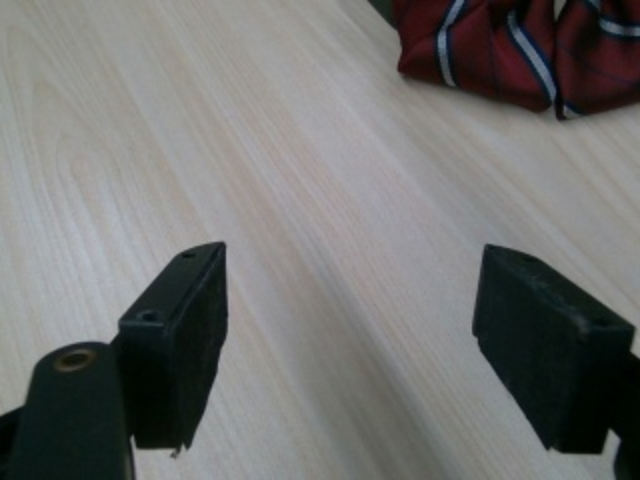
Distance (pixel (439, 119), pixel (581, 233)) (cm): 7
Euclidean distance pixel (569, 103) to pixel (91, 303) (cm): 21
pixel (589, 223)–pixel (227, 79) distance (cm): 17
